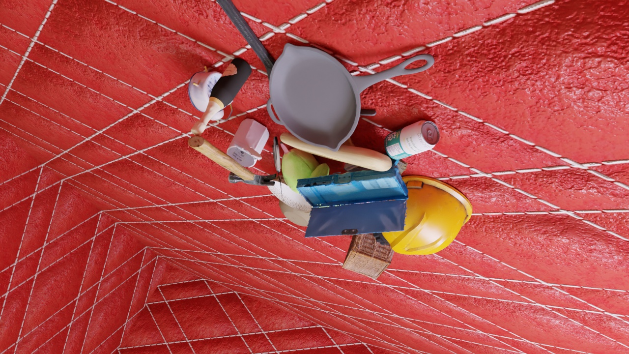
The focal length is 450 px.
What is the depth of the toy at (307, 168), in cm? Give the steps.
Edges: (280, 143), (328, 174)
Real size ≈ 13.9 cm
Size in pixels = √((328 − 280)² + (174 − 143)²) = 57 px
Depth = focal length × real size ÷ size in pixels = 450 × 13.9 ÷ 57 = 109.7 cm
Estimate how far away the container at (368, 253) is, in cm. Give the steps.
Edges: (380, 233), (366, 276)
Real size ≈ 13.0 cm
Size in pixels = √((380 − 366)² + (276 − 233)²) = 45 px
Depth = focal length × real size ÷ size in pixels = 450 × 13.0 ÷ 45 = 130.0 cm
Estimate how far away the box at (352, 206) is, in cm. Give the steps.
Edges: (311, 209), (408, 197)
Real size ≈ 20.4 cm
Size in pixels = √((408 − 311)² + (209 − 197)²) = 98 px
Depth = focal length × real size ÷ size in pixels = 450 × 20.4 ÷ 98 = 93.7 cm
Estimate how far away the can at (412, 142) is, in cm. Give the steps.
Edges: (385, 148), (439, 130)
Real size ≈ 10.5 cm
Size in pixels = √((439 − 385)² + (148 − 130)²) = 57 px
Depth = focal length × real size ÷ size in pixels = 450 × 10.5 ÷ 57 = 82.9 cm
